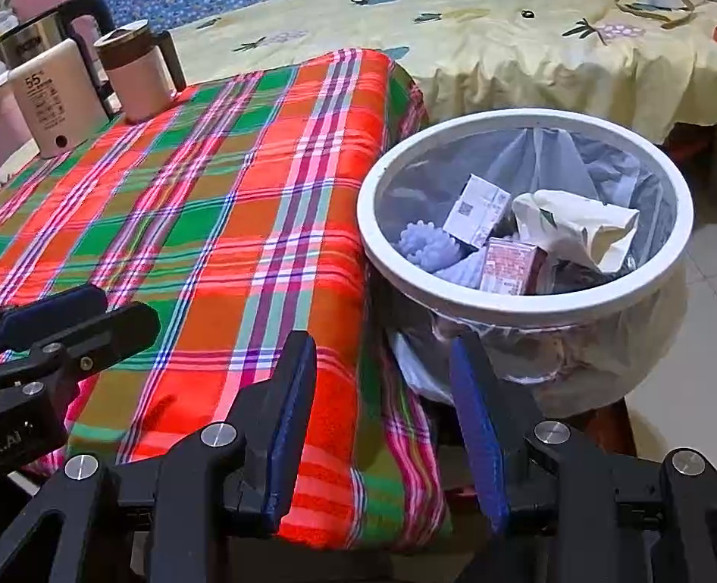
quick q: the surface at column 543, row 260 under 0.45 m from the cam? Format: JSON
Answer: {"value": true}
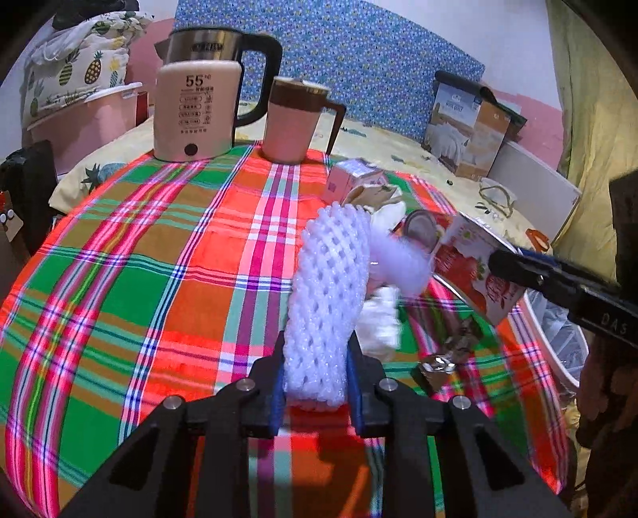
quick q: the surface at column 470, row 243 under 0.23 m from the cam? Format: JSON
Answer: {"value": true}
